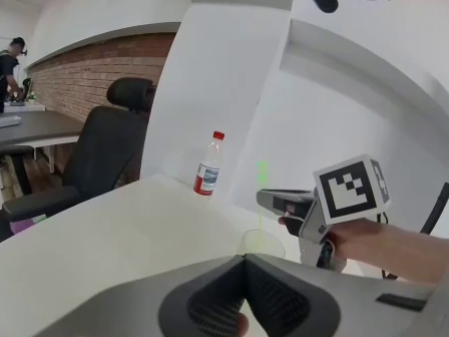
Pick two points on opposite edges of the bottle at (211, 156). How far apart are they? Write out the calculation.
Real size ≈ 20.3 cm
Opposite edges: (202, 194), (218, 131)
Apparent size = sqrt((218 - 202)^2 + (194 - 131)^2) = 65 px
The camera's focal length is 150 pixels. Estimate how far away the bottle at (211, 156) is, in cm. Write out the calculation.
Distance = focal length * real size / apparent size = 150 * 20.3 / 65 = 46.8 cm
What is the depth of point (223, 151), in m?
0.47
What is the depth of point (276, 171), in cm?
58.2
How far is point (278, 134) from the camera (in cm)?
54.0
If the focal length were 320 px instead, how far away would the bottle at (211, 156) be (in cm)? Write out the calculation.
Distance = focal length * real size / apparent size = 320 * 20.3 / 65 = 99.9 cm
